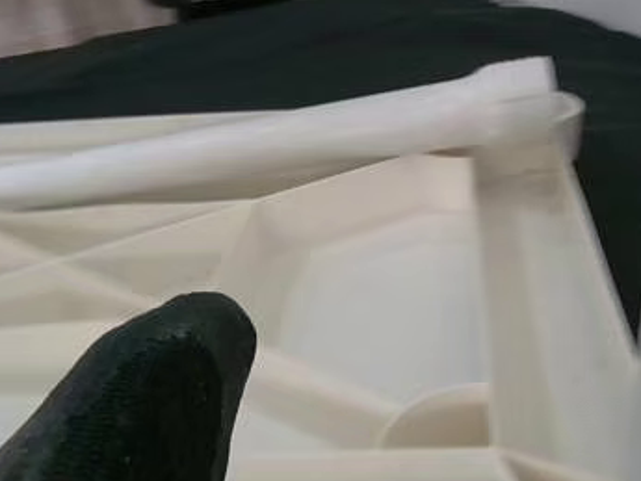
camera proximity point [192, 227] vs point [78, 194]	point [192, 227]
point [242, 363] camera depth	100 mm
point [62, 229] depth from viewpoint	428 mm
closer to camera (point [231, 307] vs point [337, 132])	point [231, 307]
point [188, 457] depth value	81 mm
